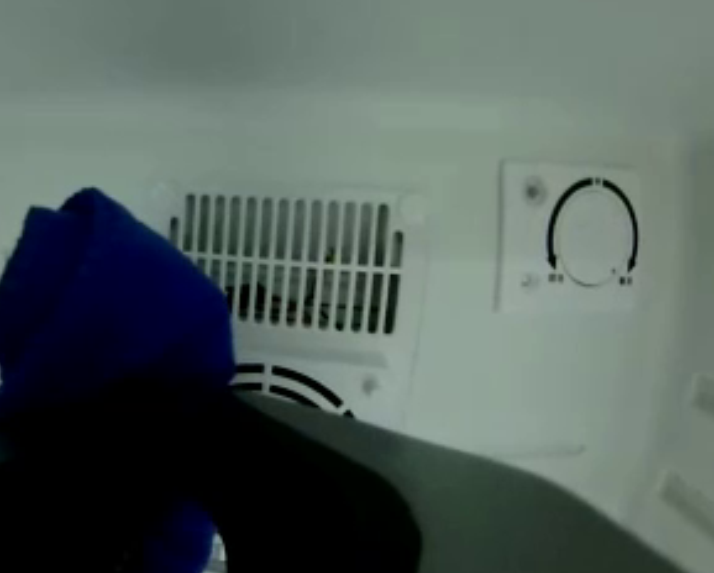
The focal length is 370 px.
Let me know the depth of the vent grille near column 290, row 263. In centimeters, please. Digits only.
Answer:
13
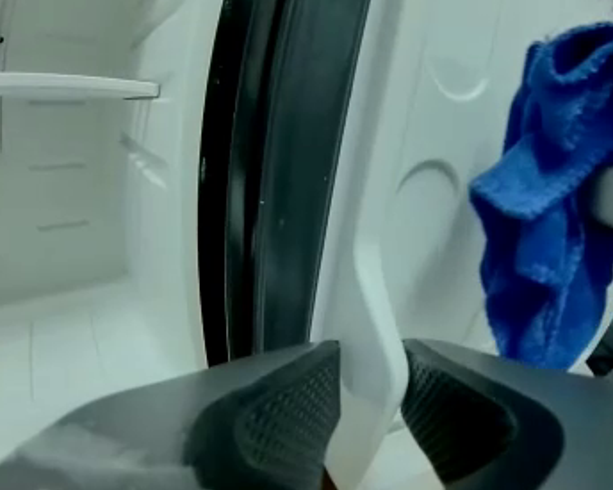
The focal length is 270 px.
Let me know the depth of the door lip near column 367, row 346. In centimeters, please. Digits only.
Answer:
11
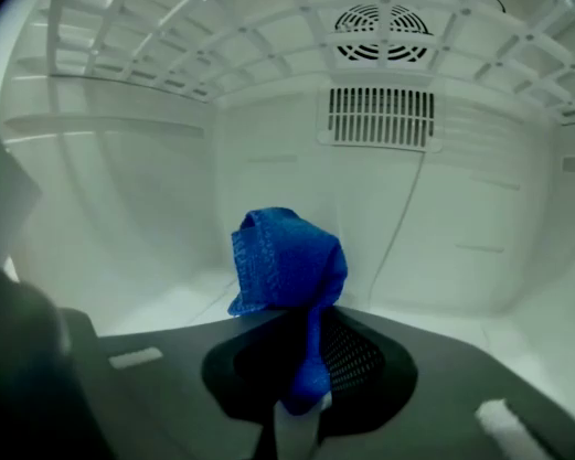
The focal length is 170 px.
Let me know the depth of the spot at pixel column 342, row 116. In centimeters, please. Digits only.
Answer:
12
